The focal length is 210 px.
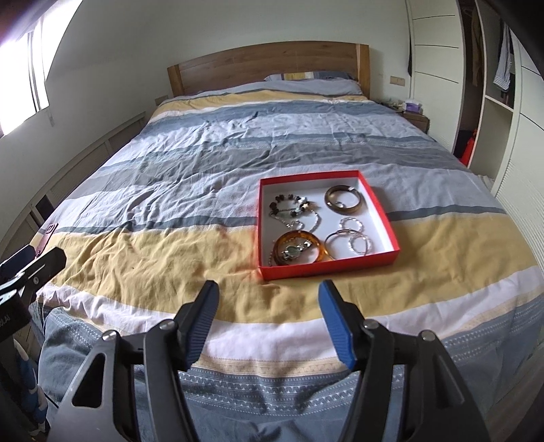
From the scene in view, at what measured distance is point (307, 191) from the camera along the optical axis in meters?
0.41

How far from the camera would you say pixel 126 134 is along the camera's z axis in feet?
5.08

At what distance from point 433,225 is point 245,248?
34.7 centimetres

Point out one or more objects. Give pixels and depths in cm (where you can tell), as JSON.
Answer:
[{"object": "dark bangle", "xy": [342, 203]}, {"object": "nightstand", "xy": [413, 117], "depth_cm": 126.2}, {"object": "shallow red box", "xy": [328, 270], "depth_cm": 27.1}, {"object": "amber bangle", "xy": [301, 252]}, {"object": "beaded bracelet", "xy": [289, 206]}]

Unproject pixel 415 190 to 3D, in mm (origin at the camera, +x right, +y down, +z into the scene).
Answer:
(329, -86, 378)

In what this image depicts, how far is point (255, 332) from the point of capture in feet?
0.75

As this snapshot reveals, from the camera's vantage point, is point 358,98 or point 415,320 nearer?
point 415,320

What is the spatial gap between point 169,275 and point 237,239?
0.13 meters

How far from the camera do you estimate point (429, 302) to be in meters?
0.21

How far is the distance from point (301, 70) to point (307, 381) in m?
1.96

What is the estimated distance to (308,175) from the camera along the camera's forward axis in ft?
1.31

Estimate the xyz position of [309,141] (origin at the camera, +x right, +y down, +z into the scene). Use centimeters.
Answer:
(13.0, -27.7, 61.4)

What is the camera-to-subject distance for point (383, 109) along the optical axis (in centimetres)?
92.1

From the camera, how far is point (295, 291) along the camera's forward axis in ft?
0.88

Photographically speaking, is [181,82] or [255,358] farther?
[181,82]

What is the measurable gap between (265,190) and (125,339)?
375 mm

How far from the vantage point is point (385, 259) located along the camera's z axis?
262 millimetres

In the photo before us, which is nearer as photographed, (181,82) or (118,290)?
(118,290)
